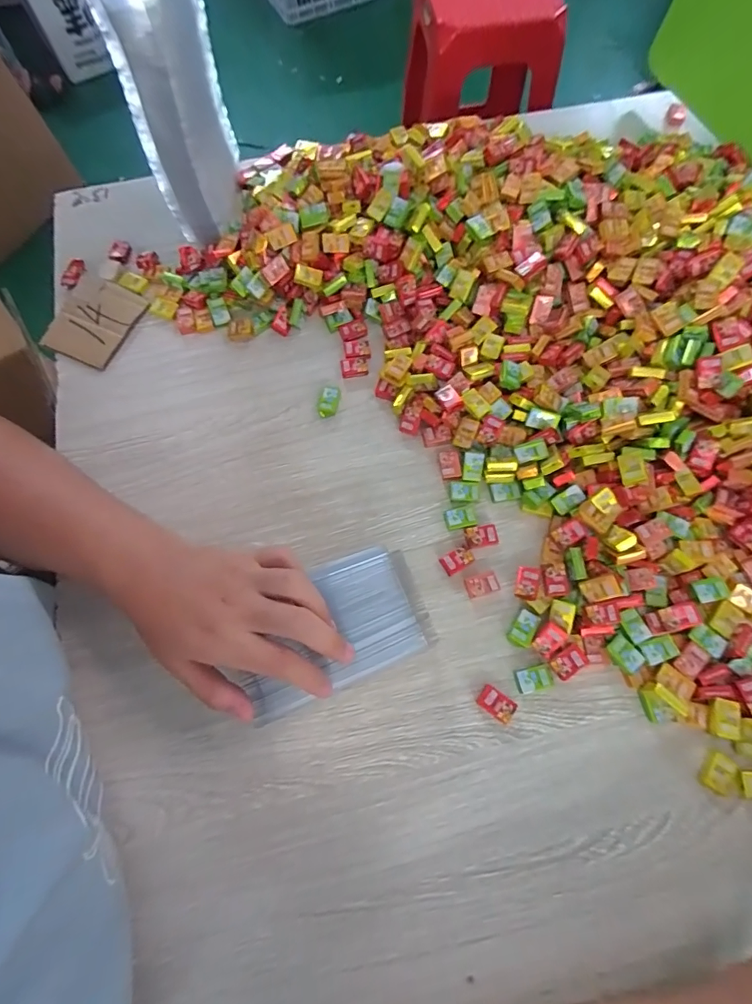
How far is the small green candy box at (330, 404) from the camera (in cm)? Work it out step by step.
Edge pixels: (331, 386), (324, 418)
Physical size ~ 3.2 cm
Size in the image = sqrt((331 - 324)**2 + (418 - 386)**2) = 33 px
Focal length ~ 440 px
Depth = focal length * physical size / size in the image = 440 * 3.2 / 33 = 42.7 cm
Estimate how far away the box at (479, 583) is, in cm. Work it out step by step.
Edge pixels: (465, 589), (497, 580)
Physical size ~ 2.8 cm
Size in the image = sqrt((497 - 465)**2 + (589 - 580)**2) = 33 px
Depth = focal length * physical size / size in the image = 440 * 2.8 / 33 = 37.3 cm
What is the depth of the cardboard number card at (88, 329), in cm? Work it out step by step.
Edge pixels: (116, 283), (75, 360)
Physical size ~ 9.0 cm
Size in the image = sqrt((116 - 75)**2 + (360 - 283)**2) = 87 px
Depth = focal length * physical size / size in the image = 440 * 9.0 / 87 = 45.5 cm
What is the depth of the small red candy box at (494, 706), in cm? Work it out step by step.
Edge pixels: (479, 692), (513, 717)
Physical size ~ 3.2 cm
Size in the image = sqrt((513 - 479)**2 + (717 - 692)**2) = 42 px
Depth = focal length * physical size / size in the image = 440 * 3.2 / 42 = 33.5 cm
